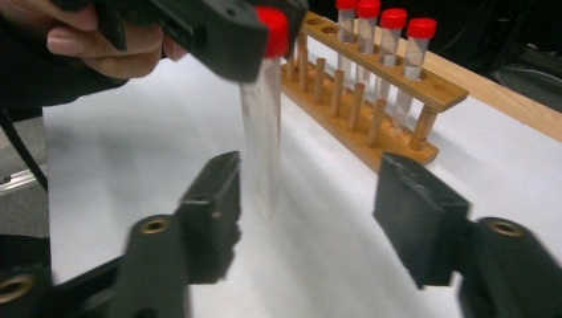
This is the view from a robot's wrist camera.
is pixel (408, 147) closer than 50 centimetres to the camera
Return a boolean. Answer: True
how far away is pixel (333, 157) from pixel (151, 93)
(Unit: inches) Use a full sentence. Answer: Pixel (333, 157) lies at a distance from pixel (151, 93) of about 10.6 inches.
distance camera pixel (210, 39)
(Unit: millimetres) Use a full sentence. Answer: Relative to the camera, pixel (210, 39) sits at a depth of 91 millimetres.
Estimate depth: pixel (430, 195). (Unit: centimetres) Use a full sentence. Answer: Pixel (430, 195) lies at roughly 7.8 centimetres from the camera.
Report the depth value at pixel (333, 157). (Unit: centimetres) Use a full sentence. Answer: The distance from the camera to pixel (333, 157) is 31.4 centimetres.
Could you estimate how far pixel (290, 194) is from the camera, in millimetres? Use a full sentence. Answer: In camera coordinates, pixel (290, 194) has a depth of 281 millimetres.
